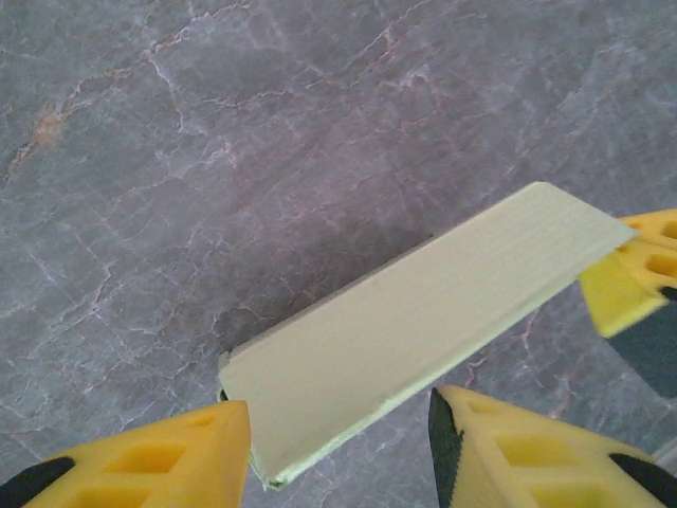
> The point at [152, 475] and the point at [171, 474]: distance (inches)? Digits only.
0.1
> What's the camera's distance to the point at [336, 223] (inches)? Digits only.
9.7
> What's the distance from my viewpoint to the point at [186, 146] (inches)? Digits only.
8.7
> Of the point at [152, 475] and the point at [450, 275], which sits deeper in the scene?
point at [450, 275]
